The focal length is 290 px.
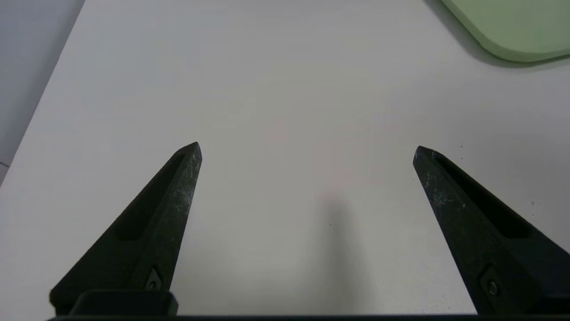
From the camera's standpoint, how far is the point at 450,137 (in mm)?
204

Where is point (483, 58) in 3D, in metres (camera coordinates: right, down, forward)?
(0.169, -0.089, 0.241)

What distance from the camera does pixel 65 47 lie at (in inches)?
14.05

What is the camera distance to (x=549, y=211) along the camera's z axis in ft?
0.55

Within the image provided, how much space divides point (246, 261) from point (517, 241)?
0.14 meters

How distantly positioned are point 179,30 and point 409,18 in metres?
0.26

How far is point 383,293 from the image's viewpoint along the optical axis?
0.517 ft

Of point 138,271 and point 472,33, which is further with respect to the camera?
point 472,33

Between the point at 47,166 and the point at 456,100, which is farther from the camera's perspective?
the point at 47,166

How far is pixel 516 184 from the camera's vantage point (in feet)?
0.59

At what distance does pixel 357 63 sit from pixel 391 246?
16.7 cm

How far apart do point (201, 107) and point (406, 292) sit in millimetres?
213

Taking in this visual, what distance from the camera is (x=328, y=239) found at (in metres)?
0.18

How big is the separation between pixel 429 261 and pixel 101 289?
0.531 feet

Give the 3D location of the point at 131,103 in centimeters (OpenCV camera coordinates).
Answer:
(-14.9, -5.7, 27.7)

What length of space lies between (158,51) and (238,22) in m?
0.10

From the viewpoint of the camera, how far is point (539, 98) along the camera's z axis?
8.31 inches

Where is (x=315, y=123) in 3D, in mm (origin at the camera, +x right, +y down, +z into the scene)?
(24, -31, 230)

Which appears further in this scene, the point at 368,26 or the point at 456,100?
the point at 368,26

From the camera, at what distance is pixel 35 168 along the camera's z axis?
249 millimetres

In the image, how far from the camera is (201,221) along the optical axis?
198 mm

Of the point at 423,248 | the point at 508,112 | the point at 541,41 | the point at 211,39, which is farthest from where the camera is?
the point at 211,39

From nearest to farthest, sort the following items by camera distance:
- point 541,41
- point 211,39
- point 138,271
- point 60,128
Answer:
point 138,271 < point 541,41 < point 60,128 < point 211,39
